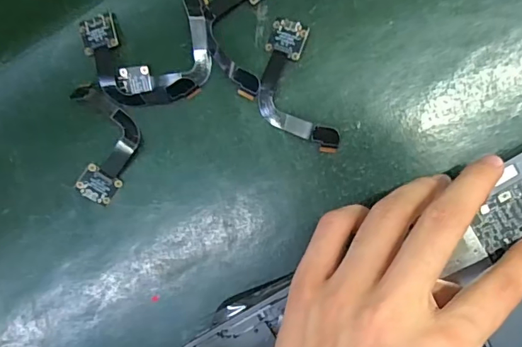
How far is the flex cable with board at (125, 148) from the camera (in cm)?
26.9
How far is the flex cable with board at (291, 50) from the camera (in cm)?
25.7
